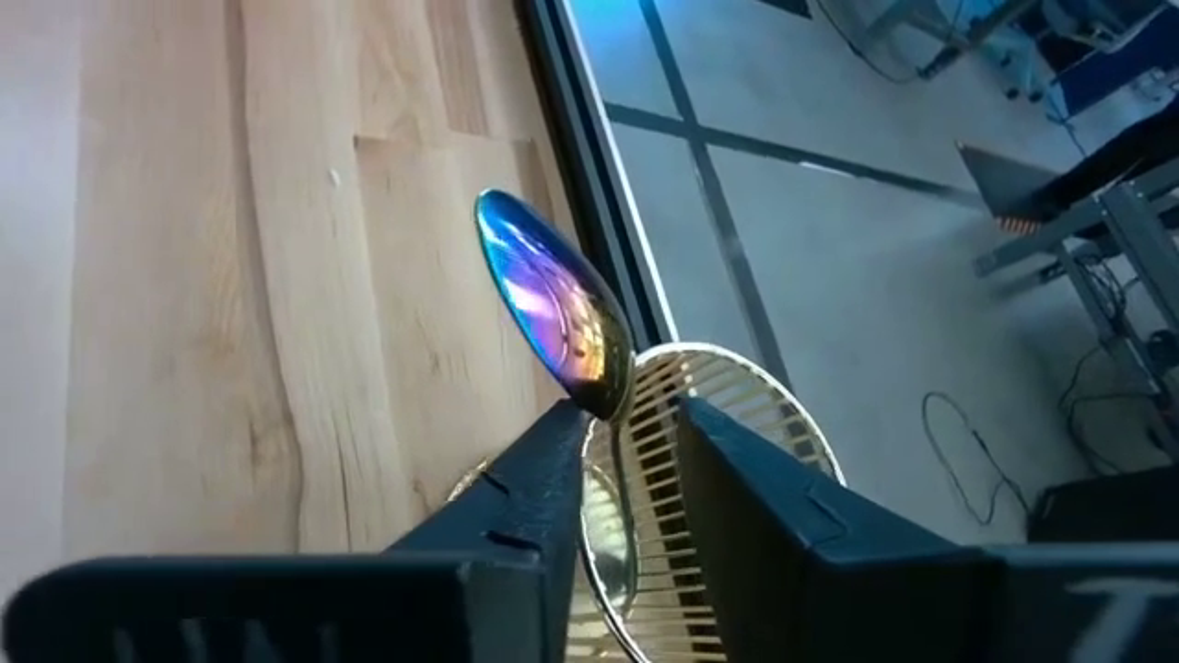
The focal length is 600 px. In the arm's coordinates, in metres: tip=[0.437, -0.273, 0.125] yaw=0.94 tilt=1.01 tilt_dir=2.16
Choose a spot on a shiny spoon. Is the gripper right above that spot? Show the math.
Shiny spoon: pixel (551, 308)
Spot straight below the gripper: (446, 553)
Offset right in the picture ≈ -0.022 m (measured in the arm's xy plane; from this camera angle, the point appears right of the landing spot)
Offset up in the picture ≈ 0.018 m
Picture right, in the arm's axes = (cos(yaw), sin(yaw)) = (cos(0.94), sin(0.94)) = (0.590, 0.808)
Picture up, in the arm's axes = (-sin(yaw), cos(yaw)) = (-0.808, 0.590)
Move = offset right · picture right + offset up · picture up = -0.022 · (0.590, 0.808) + 0.018 · (-0.808, 0.590) = (-0.028, -0.007) m
Target = tip + move = (0.437, -0.273) + (-0.028, -0.007) = (0.409, -0.280) m
Distance to move = √((-0.028)² + (-0.007)²) = 0.029 m
Lined up (within 0.02 m)? 0.029 ≥ 0.02, so no
